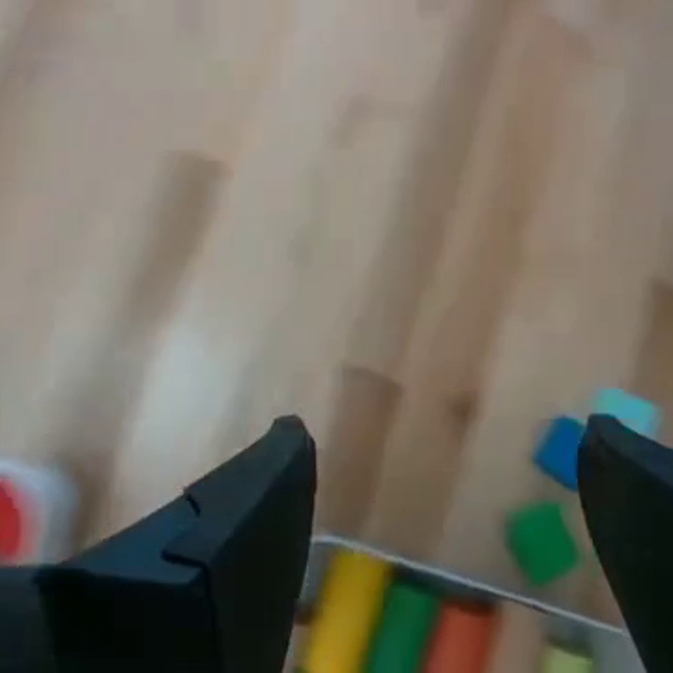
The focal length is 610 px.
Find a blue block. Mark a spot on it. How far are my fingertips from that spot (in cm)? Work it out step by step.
Where the fingertips would meet: at (445, 449), depth ≈ 11.0 cm
Blue block: at (556, 458), depth ≈ 33.4 cm
Ahead = object depth - fingertip depth = 33.4 - 11.0 = 22.4 cm
Right of the fingertips ≈ 8.2 cm
Down from the fingertips ≈ 4.5 cm
Straight-line distance = √(ahead² + right² + down²) = √(22.4² + 8.2² + 4.5²) = 24.3 cm
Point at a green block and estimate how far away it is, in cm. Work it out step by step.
Pixel: (543, 548)
Opposite edges: (525, 507), (555, 577)
Size in the image = √((555 - 525)² + (577 - 507)²) = 76 px
Actual size ≈ 4.0 cm
Depth = focal length · actual size / size in the image = 610 · 4.0 / 76 = 32.1 cm
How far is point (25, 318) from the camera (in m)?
0.30
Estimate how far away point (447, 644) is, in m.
0.30
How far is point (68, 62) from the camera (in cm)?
32.7
